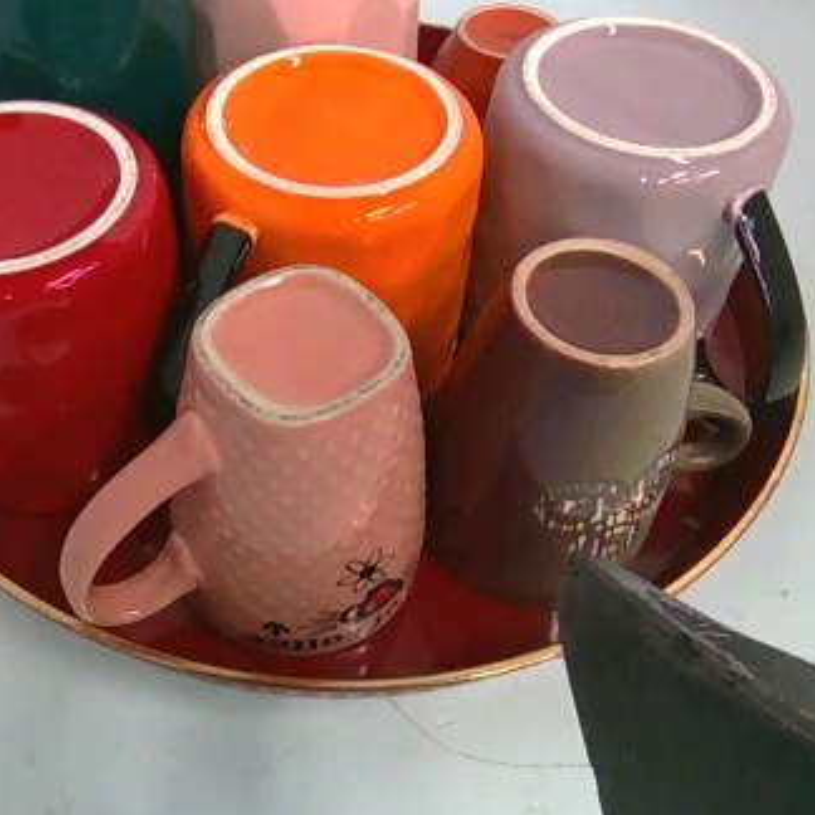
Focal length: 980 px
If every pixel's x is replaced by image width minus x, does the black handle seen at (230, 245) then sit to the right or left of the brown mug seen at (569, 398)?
Right.

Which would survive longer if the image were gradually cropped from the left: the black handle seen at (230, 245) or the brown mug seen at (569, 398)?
The brown mug.

